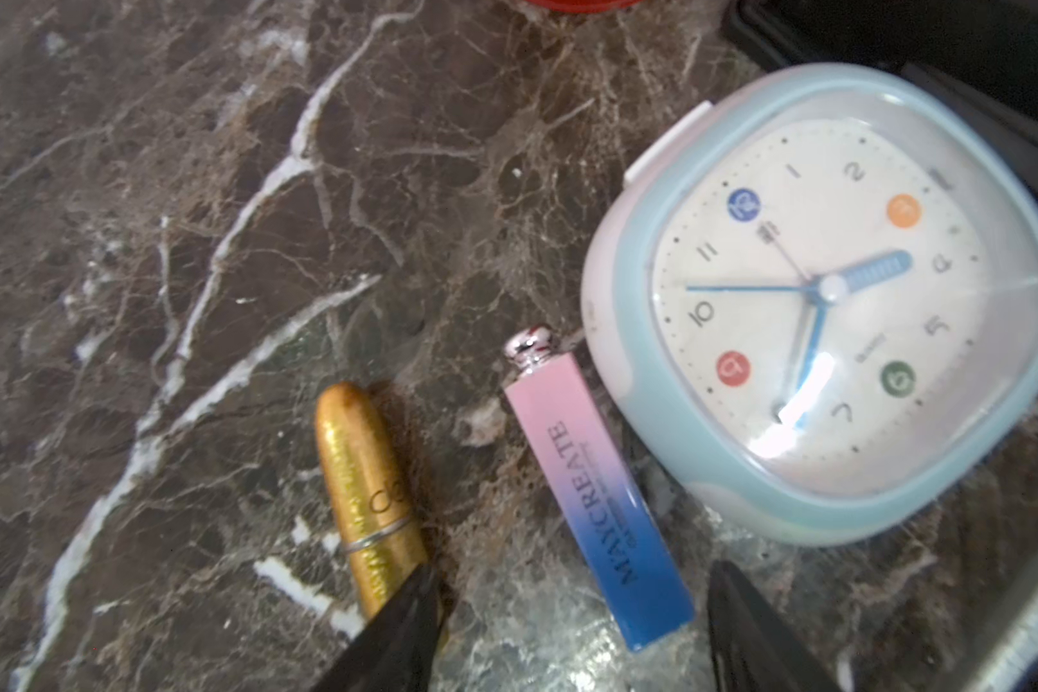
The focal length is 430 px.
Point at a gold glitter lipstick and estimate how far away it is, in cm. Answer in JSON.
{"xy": [372, 505], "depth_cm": 11.8}
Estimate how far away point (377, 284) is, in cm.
14.0
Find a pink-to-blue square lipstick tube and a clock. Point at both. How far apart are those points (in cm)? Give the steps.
Pink-to-blue square lipstick tube: at (590, 481), depth: about 11.0 cm
Clock: at (826, 292), depth: about 9.6 cm
Offset in the image plane: about 6.8 cm
Depth offset = 11.0 - 9.6 = 1.4 cm
Distance = sqrt(offset in the image plane^2 + depth offset^2) = sqrt(6.8^2 + 1.4^2) = 6.9 cm
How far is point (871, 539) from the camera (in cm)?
12.3
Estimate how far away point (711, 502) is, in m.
0.102
